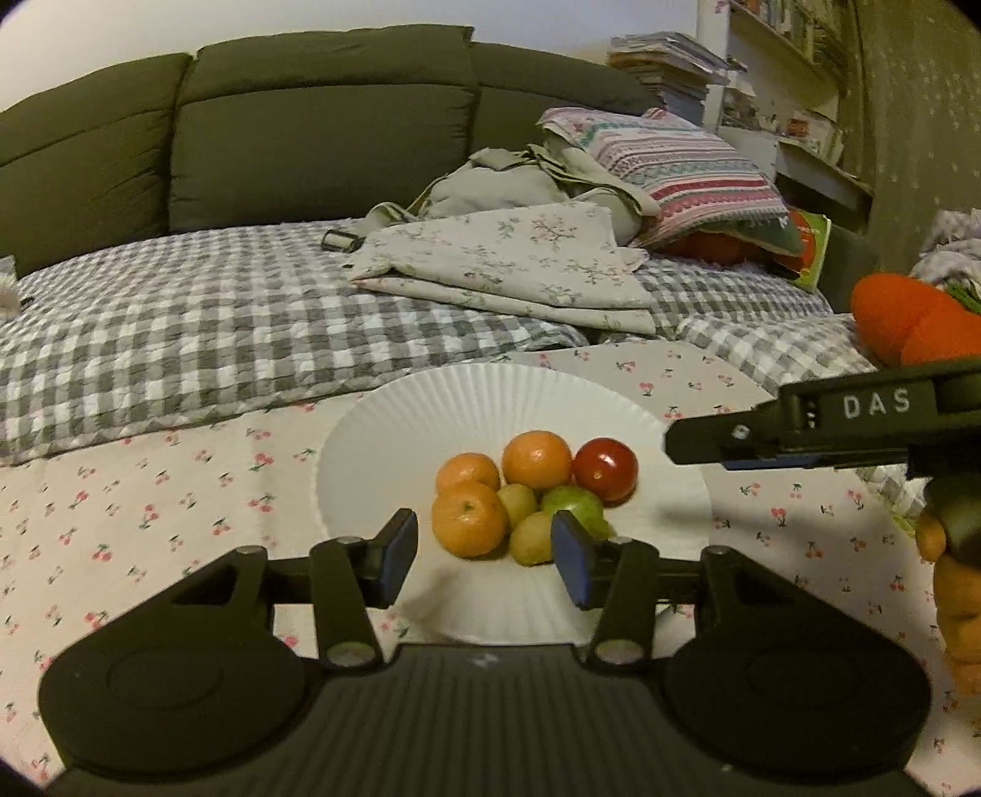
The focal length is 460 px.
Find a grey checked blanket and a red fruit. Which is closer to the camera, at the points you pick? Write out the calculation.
Grey checked blanket: at (195, 327), depth ≈ 31.7 cm
Red fruit: at (604, 466), depth ≈ 24.3 cm
Depths: 24.3 < 31.7
Closer: red fruit
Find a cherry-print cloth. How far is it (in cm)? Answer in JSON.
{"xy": [100, 526], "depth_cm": 20.9}
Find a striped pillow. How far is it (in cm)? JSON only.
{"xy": [699, 181], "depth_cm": 55.3}
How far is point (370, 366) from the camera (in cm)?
34.8
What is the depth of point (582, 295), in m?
0.441
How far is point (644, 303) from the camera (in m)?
0.447
